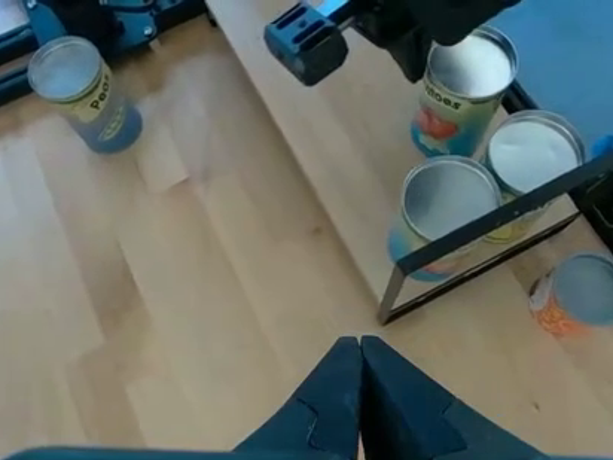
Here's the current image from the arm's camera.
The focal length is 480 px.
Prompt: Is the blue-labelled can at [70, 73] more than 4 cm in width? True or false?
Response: True.

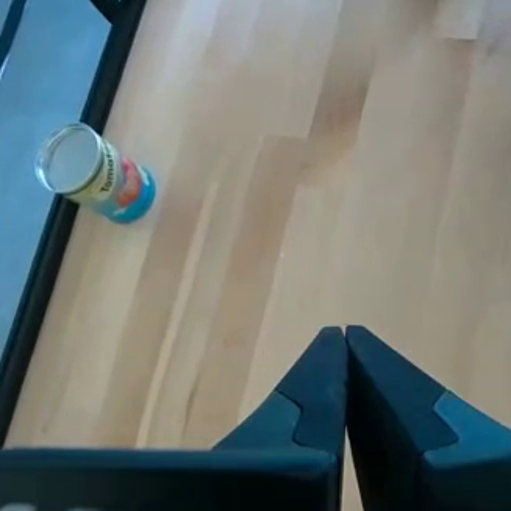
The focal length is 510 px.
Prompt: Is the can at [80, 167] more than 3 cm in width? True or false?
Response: True.

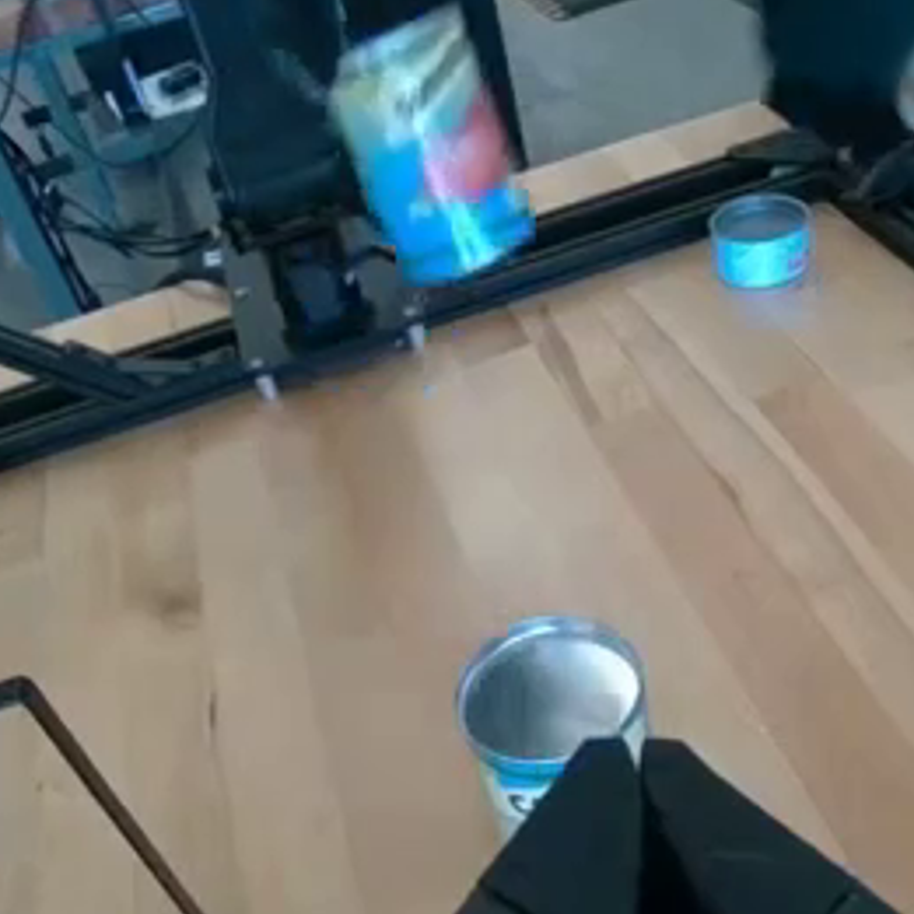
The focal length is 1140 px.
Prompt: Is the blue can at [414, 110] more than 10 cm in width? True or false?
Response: False.

